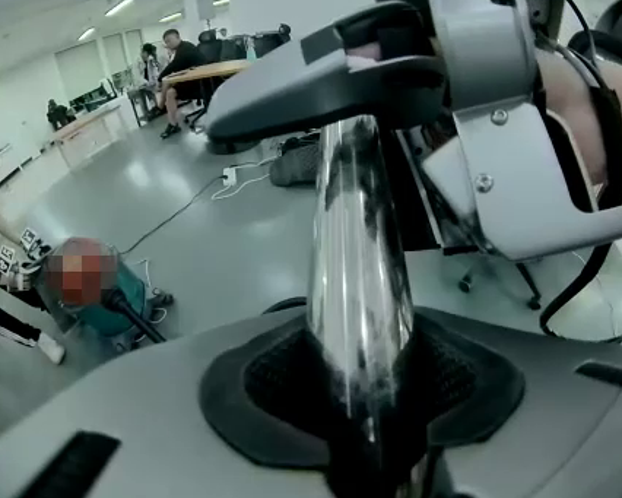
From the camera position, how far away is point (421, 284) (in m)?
0.991

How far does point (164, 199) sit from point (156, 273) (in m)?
0.710

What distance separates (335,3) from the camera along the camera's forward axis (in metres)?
2.215

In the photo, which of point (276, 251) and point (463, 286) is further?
point (276, 251)

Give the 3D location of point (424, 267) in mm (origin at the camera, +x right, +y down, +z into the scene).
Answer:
(564, 115, 1041)

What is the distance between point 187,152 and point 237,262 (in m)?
1.617

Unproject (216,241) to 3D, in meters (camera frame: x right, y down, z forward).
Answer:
(-0.544, -0.029, 1.281)

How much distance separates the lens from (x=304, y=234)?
1262 millimetres

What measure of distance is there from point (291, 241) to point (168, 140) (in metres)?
2.311

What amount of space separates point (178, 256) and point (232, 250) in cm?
32.8

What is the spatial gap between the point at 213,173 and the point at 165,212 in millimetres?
511

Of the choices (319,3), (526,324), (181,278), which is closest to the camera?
(526,324)

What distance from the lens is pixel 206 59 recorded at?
81.77 inches

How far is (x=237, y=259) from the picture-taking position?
1.191 metres

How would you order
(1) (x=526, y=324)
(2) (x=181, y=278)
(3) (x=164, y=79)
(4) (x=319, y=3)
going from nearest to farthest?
(1) (x=526, y=324)
(2) (x=181, y=278)
(3) (x=164, y=79)
(4) (x=319, y=3)

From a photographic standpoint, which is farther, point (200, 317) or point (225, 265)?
point (225, 265)

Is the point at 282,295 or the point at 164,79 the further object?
the point at 164,79

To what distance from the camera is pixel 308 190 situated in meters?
1.509

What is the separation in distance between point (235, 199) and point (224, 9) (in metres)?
4.636

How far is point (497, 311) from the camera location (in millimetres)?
826

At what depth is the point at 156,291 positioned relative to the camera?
3.238ft

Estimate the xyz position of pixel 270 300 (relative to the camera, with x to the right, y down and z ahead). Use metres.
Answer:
(-0.183, 0.233, 1.036)

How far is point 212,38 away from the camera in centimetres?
199.1
